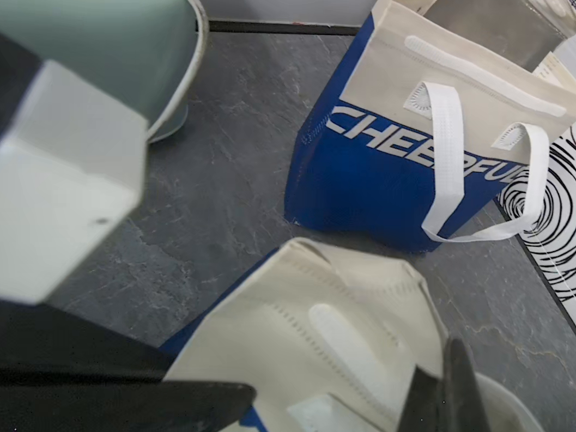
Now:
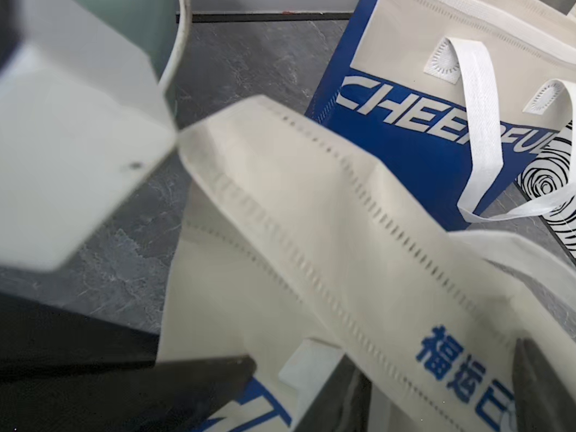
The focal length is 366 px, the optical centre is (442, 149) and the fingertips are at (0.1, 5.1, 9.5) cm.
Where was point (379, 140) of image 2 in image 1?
[362, 162]
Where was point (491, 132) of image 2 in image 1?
[454, 166]
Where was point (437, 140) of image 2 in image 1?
[414, 164]
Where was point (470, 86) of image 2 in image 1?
[439, 126]
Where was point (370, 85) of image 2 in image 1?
[356, 115]
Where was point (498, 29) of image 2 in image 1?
[469, 78]
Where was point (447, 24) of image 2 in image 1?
[424, 71]
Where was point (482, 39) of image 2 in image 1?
[454, 85]
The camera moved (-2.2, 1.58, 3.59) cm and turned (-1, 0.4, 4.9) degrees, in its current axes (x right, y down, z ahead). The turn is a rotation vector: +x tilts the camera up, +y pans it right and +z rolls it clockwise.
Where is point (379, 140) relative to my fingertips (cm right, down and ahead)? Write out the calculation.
Match in image 1: (362, 162)
Lens distortion: small, but non-square pixels can throw off triangulation
Depth ~ 27.1 cm
Right of the camera = (x - centre x) * depth / focal length = (379 - 442) * 27.1 / 366 = -4.7 cm
Down from the camera = (y - centre y) * depth / focal length = (140 - 149) * 27.1 / 366 = -0.7 cm
From the fingertips = (right, down, depth) - fingertips = (-4.7, -0.7, 27.1) - (0.1, 5.1, 9.5) = (-4.8, -5.8, 17.6) cm
Between the fingers? no
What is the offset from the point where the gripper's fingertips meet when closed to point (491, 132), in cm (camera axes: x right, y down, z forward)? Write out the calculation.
Match in image 1: (454, 166)
Lens distortion: small
Without the rotation = (454, 166) rotated by (1, -0.4, -4.9) degrees = (453, 159)
Disparity in x = 453 - 491 = -38 px
Pixels from centre = 453 - 442 = 11 px
Depth = (focal length * move right - pixels from centre * move ahead) / disparity = (366 * (-2.2) - 11 * 3.59) / (-38) = (-805.2 - 39.49) / (-38) = -844.69 / (-38) = 22.2 cm
Right of the camera = (x - centre x) * depth / focal length = (491 - 442) * 22.2 / 366 = 3.0 cm
Down from the camera = (y - centre y) * depth / focal length = (132 - 149) * 22.2 / 366 = -1.0 cm
From the fingertips = (right, down, depth) - fingertips = (3.0, -1.0, 22.2) - (0.1, 5.1, 9.5) = (2.9, -6.1, 12.7) cm
Between the fingers? no
